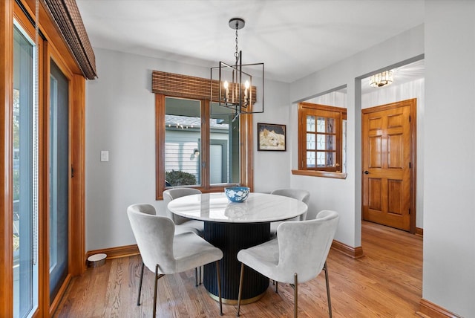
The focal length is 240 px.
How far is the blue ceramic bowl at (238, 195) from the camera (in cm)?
216.4
